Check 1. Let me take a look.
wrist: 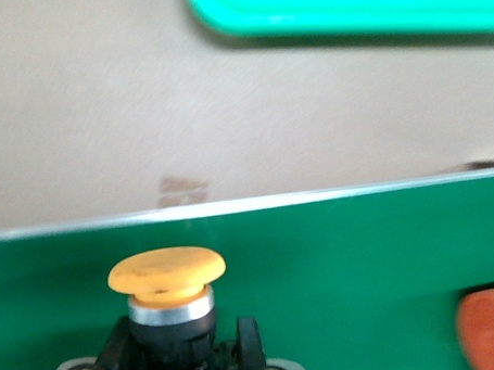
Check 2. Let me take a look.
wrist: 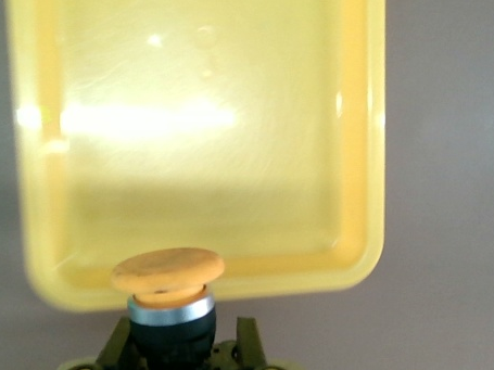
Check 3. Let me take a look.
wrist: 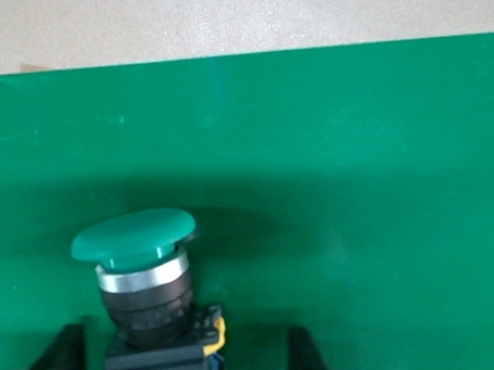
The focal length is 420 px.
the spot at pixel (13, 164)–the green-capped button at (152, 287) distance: 2.6 in
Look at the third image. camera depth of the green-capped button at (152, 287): 4.9 in
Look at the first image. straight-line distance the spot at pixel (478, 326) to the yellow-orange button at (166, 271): 6.2 in
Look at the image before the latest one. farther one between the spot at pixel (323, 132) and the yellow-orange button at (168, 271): the spot at pixel (323, 132)
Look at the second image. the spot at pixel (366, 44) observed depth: 12.7 in
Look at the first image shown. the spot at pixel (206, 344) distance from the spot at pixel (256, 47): 7.4 in
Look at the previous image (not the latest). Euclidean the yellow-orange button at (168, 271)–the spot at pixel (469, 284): 13.6 in
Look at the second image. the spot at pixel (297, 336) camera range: 14.0 in
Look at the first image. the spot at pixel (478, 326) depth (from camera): 8.0 in
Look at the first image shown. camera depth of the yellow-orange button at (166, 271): 5.2 in
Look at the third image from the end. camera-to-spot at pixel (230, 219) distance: 7.4 in
